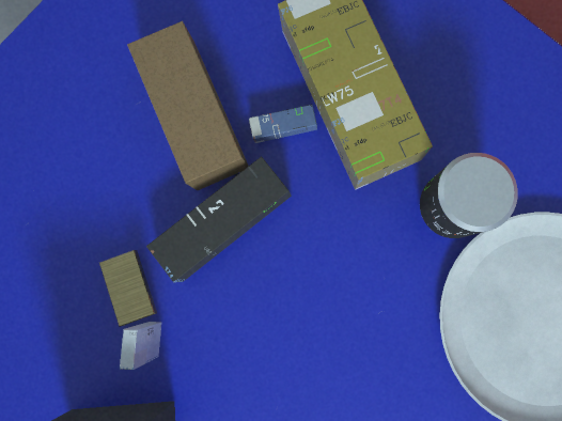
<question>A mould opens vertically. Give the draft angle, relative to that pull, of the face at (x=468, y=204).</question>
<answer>90°</answer>
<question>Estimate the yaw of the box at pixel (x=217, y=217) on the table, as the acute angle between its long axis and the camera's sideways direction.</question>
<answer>38°</answer>
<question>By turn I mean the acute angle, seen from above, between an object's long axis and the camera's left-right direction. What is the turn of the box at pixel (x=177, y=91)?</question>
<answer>66°</answer>
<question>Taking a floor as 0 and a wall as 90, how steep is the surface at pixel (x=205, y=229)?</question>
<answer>0°</answer>
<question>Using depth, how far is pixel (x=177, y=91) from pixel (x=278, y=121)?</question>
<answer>10.1 cm</answer>
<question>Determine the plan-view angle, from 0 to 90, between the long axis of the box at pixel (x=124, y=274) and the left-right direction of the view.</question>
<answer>70°</answer>
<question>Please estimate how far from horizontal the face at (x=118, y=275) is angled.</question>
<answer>0°</answer>
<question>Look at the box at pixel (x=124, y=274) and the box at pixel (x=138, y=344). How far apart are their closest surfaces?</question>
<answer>0.5 cm</answer>
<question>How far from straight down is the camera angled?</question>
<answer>6°</answer>
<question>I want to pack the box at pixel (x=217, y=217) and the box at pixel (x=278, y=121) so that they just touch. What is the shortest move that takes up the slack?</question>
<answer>2.2 cm</answer>
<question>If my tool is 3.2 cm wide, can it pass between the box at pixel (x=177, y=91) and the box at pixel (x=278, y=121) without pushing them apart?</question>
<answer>No</answer>
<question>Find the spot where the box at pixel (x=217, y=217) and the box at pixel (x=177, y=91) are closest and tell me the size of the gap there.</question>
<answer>0.6 cm</answer>
